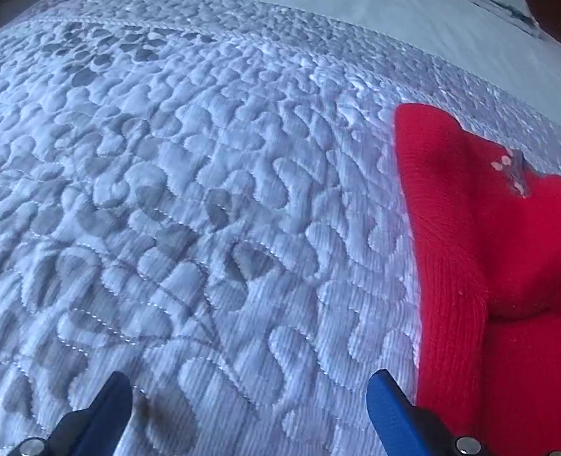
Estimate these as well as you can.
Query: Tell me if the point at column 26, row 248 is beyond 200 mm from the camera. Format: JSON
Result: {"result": false}
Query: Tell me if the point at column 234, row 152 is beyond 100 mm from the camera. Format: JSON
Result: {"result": true}
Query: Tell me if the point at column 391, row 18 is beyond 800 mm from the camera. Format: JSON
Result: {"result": false}
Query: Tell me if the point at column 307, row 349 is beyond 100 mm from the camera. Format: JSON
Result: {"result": true}
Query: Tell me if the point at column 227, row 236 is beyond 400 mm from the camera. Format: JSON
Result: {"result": false}
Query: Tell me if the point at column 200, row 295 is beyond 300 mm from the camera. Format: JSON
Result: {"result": false}
